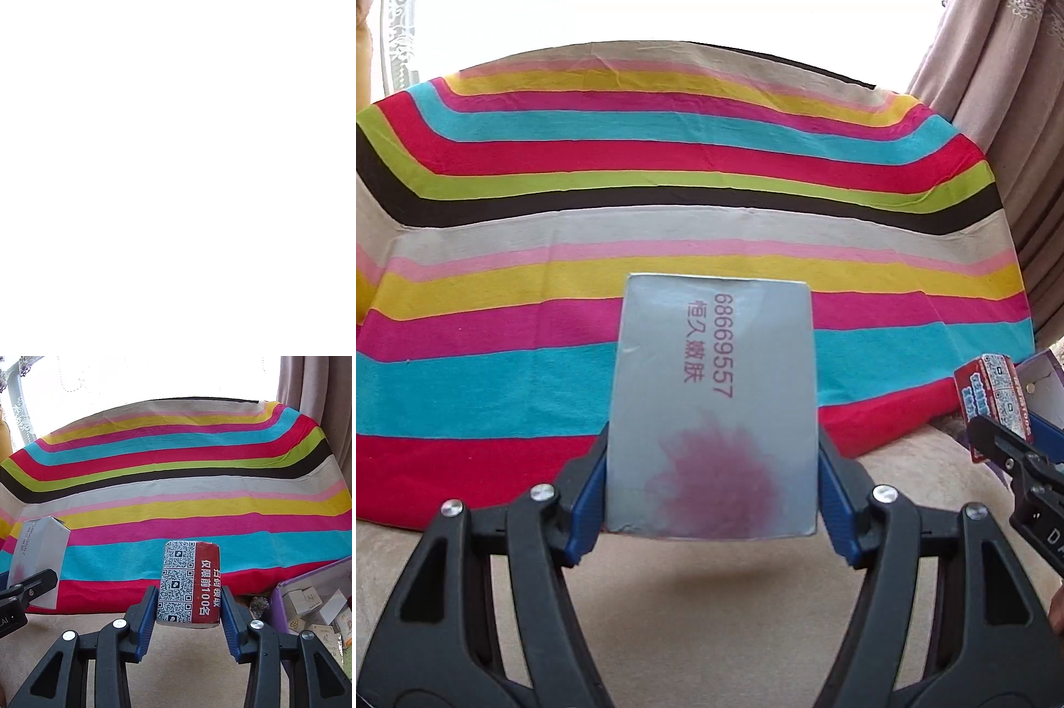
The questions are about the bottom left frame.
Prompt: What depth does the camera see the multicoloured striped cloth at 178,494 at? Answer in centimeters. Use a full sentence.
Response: In this image, the depth of the multicoloured striped cloth at 178,494 is roughly 32.9 centimeters.

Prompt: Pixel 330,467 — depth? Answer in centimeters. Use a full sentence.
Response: Pixel 330,467 has a depth from the camera of 26.9 centimeters.

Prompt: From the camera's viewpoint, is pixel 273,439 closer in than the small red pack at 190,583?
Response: No.

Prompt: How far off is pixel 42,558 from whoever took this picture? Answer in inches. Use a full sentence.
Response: The range from the camera to pixel 42,558 is 5.0 inches.

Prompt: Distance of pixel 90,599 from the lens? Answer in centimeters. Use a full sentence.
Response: The camera sees pixel 90,599 at a depth of 20.1 centimeters.

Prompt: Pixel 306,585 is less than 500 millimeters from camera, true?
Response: Yes.

